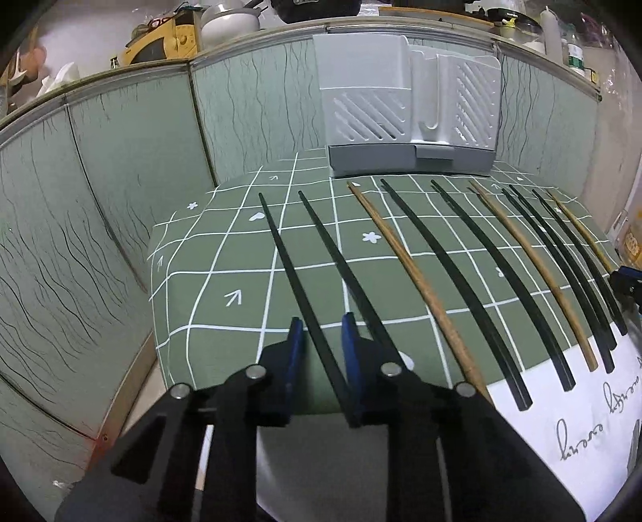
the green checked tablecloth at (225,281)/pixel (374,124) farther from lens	pixel (374,124)
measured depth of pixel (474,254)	0.161 m
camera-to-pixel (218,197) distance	0.270 m
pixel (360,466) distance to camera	0.075 m
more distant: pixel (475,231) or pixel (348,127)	pixel (348,127)
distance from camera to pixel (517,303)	0.124 m
